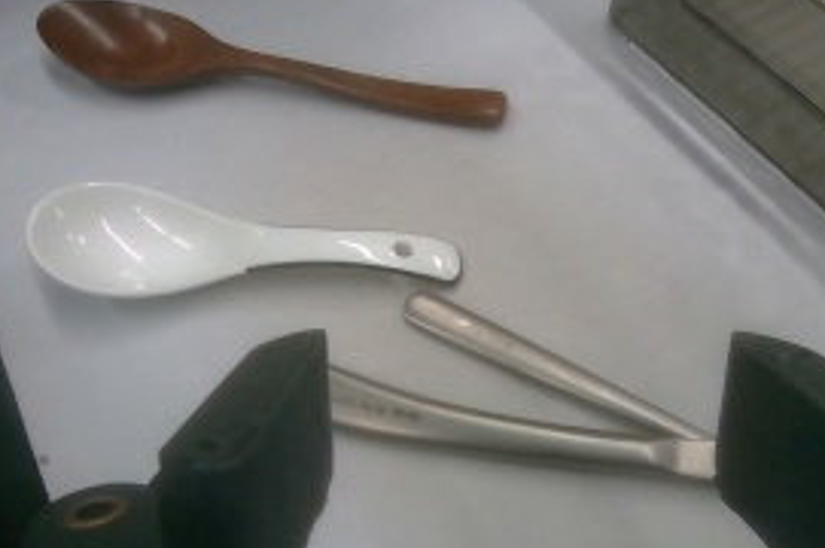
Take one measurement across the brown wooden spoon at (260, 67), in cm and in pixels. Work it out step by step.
Physical span ≈ 17.8 cm
Edge pixels: (42, 31), (504, 108)
Apparent span = √((504 − 42)² + (108 − 31)²) = 468 px
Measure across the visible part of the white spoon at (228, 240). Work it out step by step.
Physical span ≈ 12.4 cm
Edge pixels: (28, 240), (433, 240)
Apparent span = 433 − 28 = 405 px
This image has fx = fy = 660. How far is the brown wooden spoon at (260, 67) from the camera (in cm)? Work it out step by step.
Distance from the camera = focal length × physical span ÷ apparent span = 660 × 17.8 ÷ 468 = 25.1 cm
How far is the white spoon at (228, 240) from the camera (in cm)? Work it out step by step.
Distance from the camera = focal length × physical span ÷ apparent span = 660 × 12.4 ÷ 405 = 20.2 cm
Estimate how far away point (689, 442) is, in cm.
19.0
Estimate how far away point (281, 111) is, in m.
0.256
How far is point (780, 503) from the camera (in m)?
0.086
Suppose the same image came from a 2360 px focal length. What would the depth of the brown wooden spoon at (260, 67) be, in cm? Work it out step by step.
Distance from the camera = focal length × physical span ÷ apparent span = 2360 × 17.8 ÷ 468 = 89.8 cm
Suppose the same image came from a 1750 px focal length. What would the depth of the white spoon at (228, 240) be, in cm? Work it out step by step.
Distance from the camera = focal length × physical span ÷ apparent span = 1750 × 12.4 ÷ 405 = 53.6 cm
